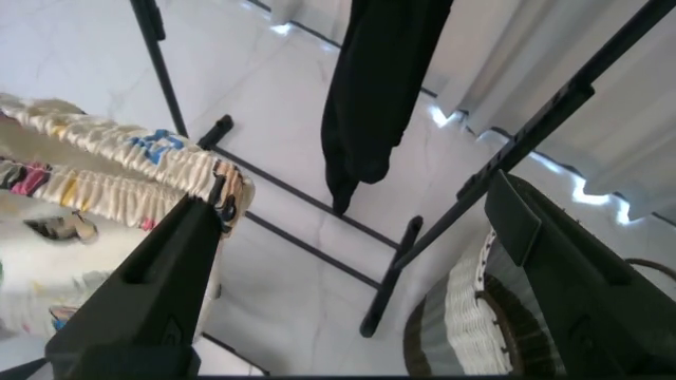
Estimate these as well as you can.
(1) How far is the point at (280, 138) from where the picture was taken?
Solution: Somewhere near 120.5 centimetres.
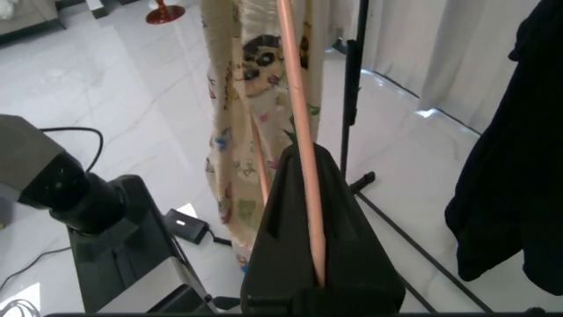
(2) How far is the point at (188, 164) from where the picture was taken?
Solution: Somewhere near 153.1 centimetres.
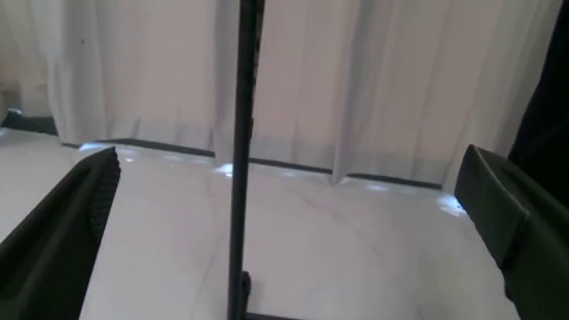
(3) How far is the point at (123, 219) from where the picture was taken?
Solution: Somewhere near 124.8 centimetres.
